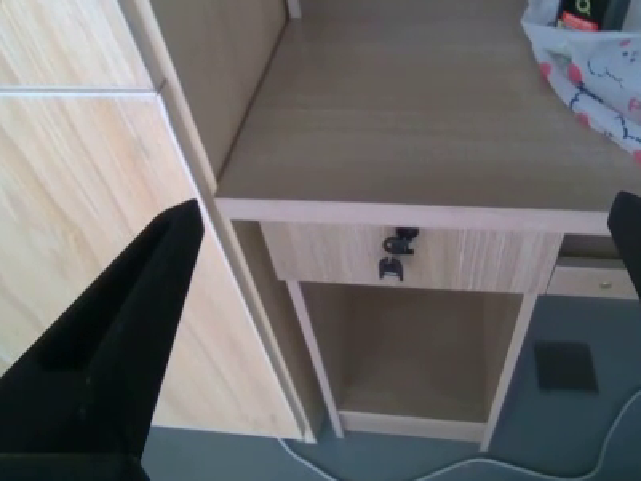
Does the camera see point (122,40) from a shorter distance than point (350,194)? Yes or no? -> yes
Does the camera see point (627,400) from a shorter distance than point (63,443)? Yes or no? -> no
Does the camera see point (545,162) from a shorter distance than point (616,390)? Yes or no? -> yes
